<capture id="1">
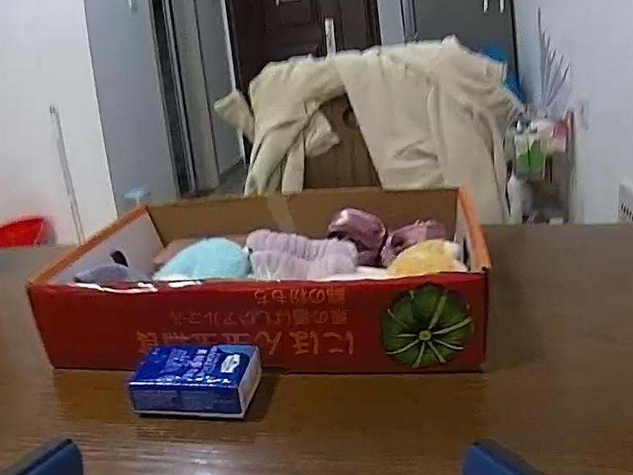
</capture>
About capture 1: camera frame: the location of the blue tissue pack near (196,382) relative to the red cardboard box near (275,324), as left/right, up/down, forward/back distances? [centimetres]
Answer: Left by 4.8 centimeters / down by 3.4 centimeters / back by 2.8 centimeters.
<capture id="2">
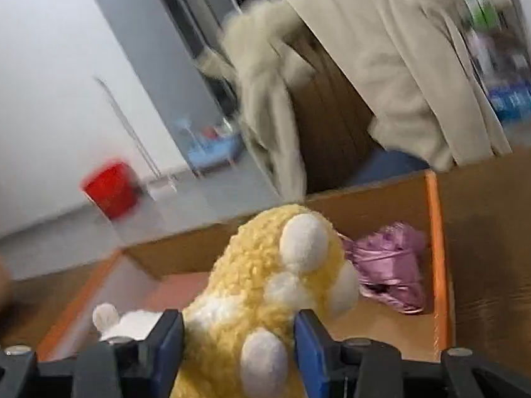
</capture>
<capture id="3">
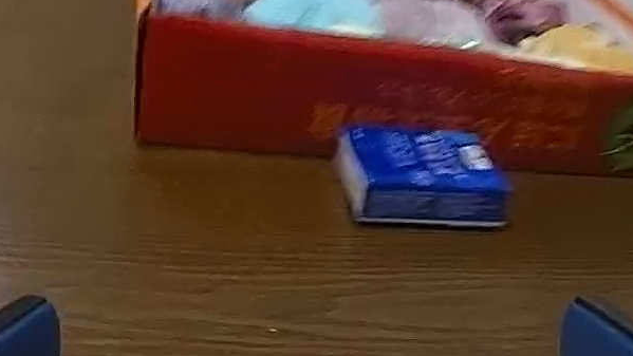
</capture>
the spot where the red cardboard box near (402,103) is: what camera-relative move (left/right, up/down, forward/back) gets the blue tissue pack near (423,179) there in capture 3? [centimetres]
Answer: Left by 0.6 centimeters / up by 3.5 centimeters / forward by 3.5 centimeters.
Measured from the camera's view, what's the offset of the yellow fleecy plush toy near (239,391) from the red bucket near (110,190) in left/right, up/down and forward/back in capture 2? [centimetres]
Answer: Right by 84.3 centimeters / down by 19.1 centimeters / back by 281.6 centimeters.
